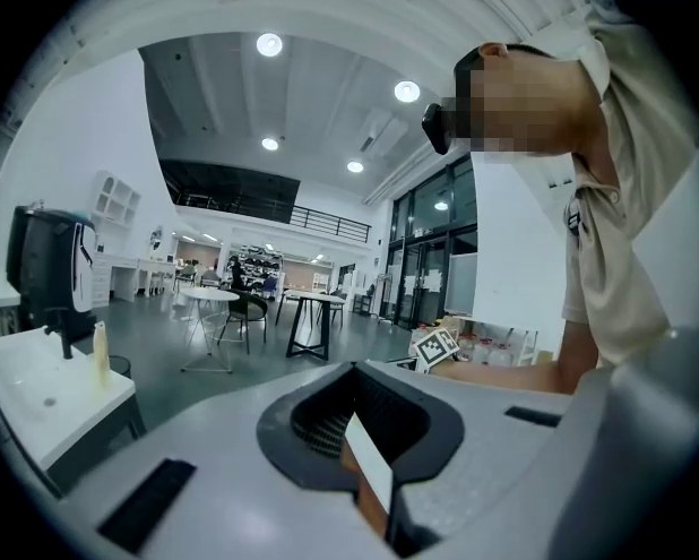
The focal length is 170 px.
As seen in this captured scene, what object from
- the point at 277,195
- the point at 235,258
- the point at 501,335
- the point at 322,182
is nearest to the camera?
the point at 501,335

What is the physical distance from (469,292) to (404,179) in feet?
13.695

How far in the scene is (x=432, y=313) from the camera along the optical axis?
3950 millimetres

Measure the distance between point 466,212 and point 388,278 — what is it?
10.651 ft

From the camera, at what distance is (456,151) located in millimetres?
3190

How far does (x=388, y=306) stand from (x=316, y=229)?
13.545ft

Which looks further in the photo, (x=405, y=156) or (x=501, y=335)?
(x=405, y=156)

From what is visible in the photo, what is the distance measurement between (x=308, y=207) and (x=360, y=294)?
4.140 meters

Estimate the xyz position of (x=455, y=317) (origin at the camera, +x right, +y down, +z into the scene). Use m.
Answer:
(1.739, 0.618, 2.519)

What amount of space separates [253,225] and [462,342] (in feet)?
22.365

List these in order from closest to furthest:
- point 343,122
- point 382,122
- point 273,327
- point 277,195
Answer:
point 273,327
point 382,122
point 343,122
point 277,195

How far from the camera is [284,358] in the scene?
5.944 feet

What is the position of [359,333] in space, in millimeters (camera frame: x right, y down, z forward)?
(213, 1182, 3689)

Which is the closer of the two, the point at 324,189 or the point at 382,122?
the point at 382,122

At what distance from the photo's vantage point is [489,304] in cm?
236.4

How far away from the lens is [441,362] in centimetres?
34.4

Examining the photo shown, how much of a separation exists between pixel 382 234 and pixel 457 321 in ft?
14.902

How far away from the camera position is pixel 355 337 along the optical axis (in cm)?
327.7

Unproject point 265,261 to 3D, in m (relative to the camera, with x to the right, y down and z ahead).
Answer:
(-3.175, -0.681, 6.049)

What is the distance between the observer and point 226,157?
5.027 m

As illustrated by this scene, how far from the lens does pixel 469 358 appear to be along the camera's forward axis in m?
1.989

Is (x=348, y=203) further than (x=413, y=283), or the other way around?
(x=348, y=203)

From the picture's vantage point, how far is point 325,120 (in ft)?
14.306
